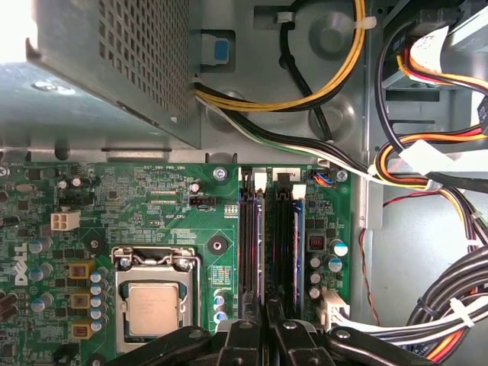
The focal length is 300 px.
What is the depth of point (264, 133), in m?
0.174
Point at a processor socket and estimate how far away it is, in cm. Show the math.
Position in the image: (156, 304)
Edges: (126, 310), (178, 310)
Size in the image = 178 - 126 = 52 px
Physical size ≈ 3.2 cm
Distance from the camera = focal length * physical size / size in the image = 300 * 3.2 / 52 = 18.5 cm
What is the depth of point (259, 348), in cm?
9.1
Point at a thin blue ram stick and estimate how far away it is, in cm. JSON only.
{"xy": [297, 252], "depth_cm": 16.4}
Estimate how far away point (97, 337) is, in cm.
18.5
